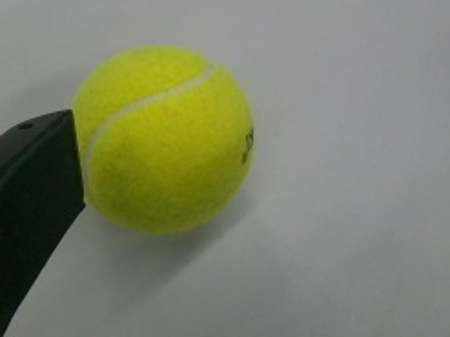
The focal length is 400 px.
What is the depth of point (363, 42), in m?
0.239
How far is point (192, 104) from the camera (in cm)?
11.9
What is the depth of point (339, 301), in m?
0.170
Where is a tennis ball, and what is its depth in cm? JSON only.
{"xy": [161, 139], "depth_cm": 11.4}
